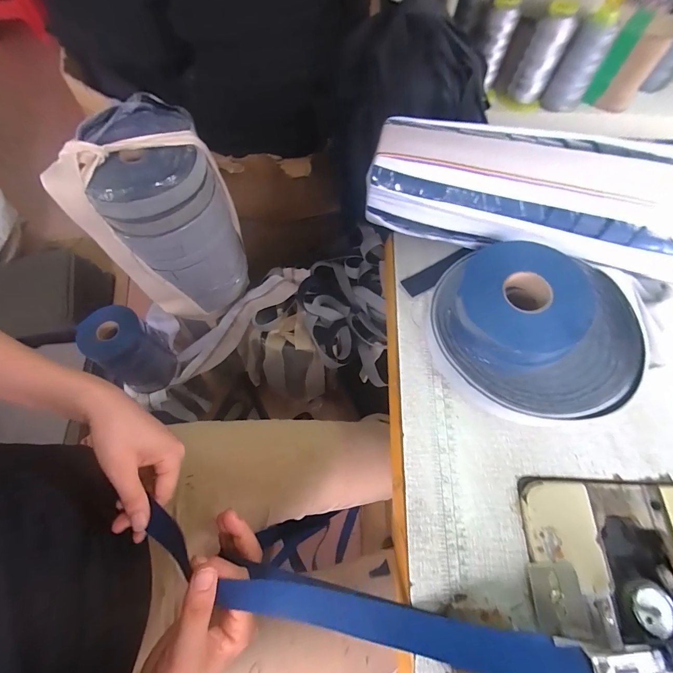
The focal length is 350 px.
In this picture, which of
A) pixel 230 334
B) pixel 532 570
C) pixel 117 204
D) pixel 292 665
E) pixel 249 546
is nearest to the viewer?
pixel 532 570

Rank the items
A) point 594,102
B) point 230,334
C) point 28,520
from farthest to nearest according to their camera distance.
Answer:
point 230,334 → point 594,102 → point 28,520

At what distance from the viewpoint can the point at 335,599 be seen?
0.948 ft

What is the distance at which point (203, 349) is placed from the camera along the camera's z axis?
0.772 metres

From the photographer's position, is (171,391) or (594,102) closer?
(594,102)

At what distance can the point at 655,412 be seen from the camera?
34.8cm

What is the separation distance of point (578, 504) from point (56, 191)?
68.1cm

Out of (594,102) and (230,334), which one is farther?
(230,334)

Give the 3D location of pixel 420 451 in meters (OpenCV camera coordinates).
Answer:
(0.078, 0.107, 0.332)

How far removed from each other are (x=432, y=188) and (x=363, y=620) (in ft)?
1.281

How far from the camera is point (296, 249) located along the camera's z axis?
2.810 feet

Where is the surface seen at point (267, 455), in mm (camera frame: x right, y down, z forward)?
(-95, 160, 472)

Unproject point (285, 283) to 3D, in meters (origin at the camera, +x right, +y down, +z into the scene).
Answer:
(-0.110, -0.114, 0.728)

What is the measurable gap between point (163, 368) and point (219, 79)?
1.767 ft

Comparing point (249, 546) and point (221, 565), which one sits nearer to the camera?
point (221, 565)

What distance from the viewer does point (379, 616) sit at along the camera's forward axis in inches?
11.03

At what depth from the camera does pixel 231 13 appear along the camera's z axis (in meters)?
0.525

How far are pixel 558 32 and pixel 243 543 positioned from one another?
27.30 inches

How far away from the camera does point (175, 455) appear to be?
1.133ft

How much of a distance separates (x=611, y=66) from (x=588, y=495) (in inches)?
21.88

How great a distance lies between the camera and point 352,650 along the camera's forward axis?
1.249 feet

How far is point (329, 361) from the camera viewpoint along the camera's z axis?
76.0 centimetres

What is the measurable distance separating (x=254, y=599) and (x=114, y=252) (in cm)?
47.7
